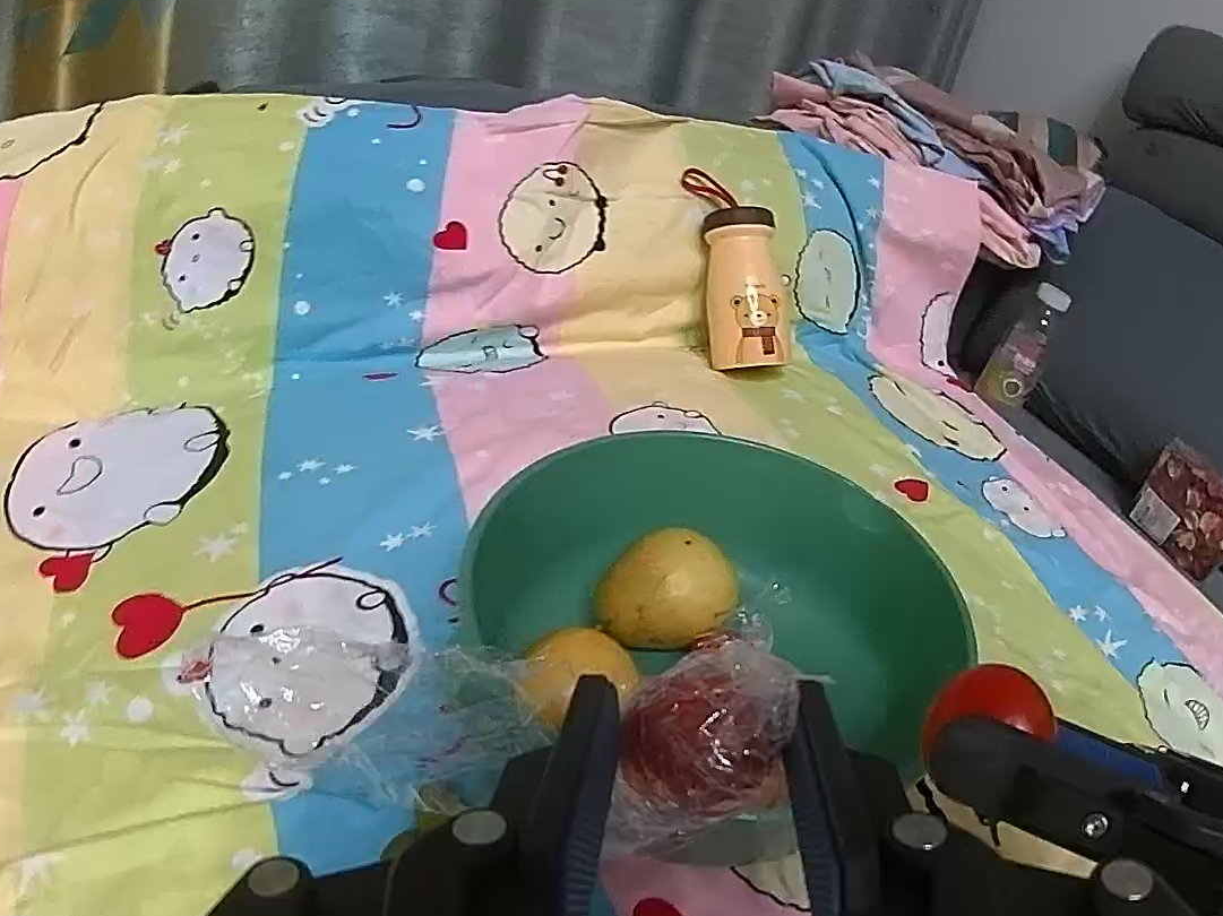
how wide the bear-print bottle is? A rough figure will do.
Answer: Approx. 0.07 m
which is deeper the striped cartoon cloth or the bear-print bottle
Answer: The bear-print bottle
